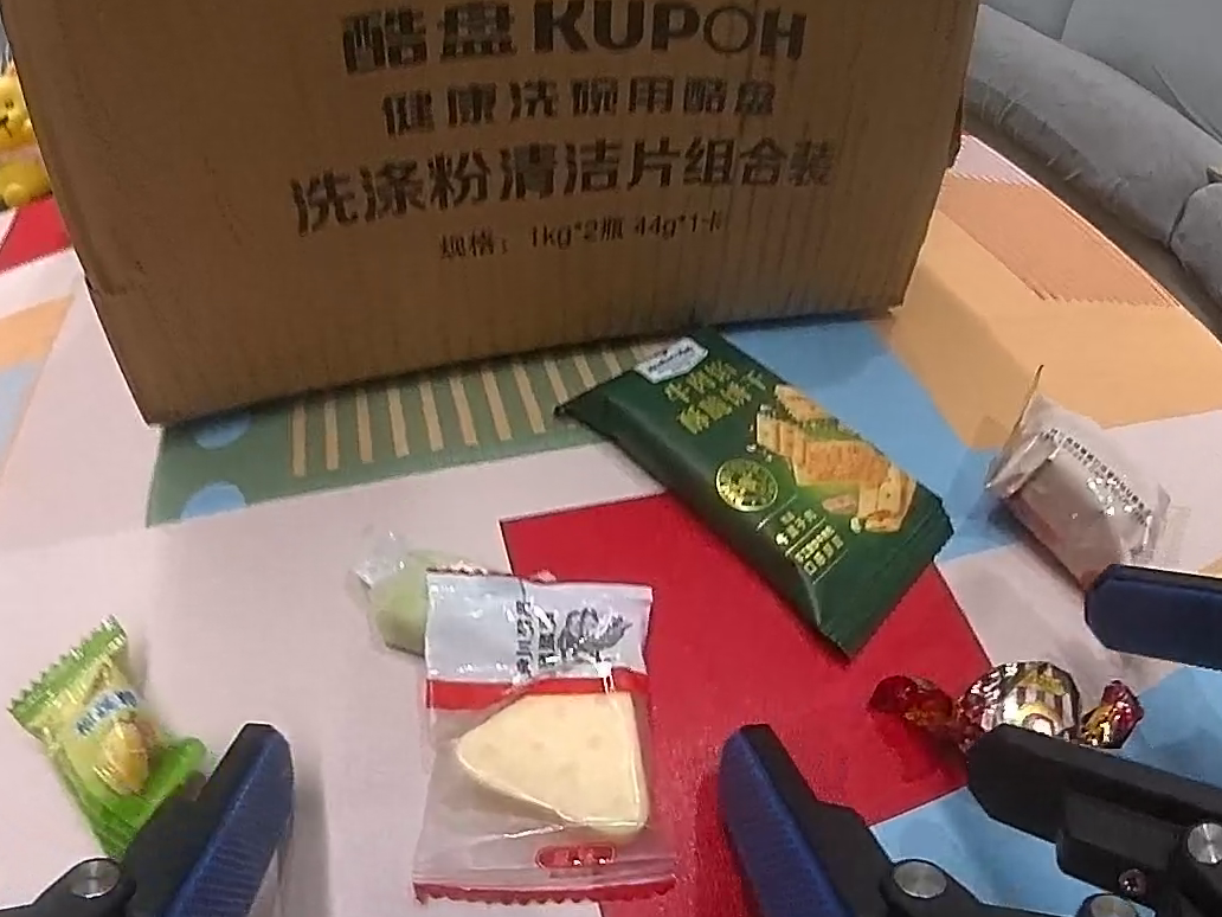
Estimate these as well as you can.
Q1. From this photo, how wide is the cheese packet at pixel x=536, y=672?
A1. It measures about 1.5 inches.

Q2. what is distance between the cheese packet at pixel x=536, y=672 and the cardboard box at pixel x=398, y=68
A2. ~4.7 inches

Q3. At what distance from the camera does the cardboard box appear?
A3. That's 4.8 inches.

